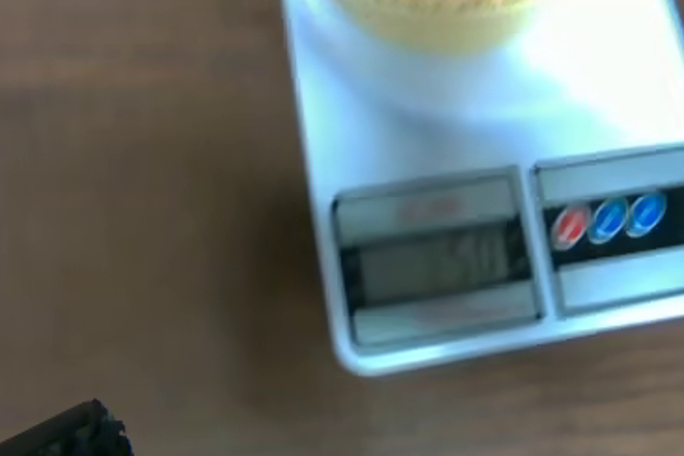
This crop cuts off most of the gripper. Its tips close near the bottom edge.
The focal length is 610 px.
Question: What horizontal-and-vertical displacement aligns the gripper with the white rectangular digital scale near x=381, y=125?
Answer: left 1.5 cm; up 1.1 cm

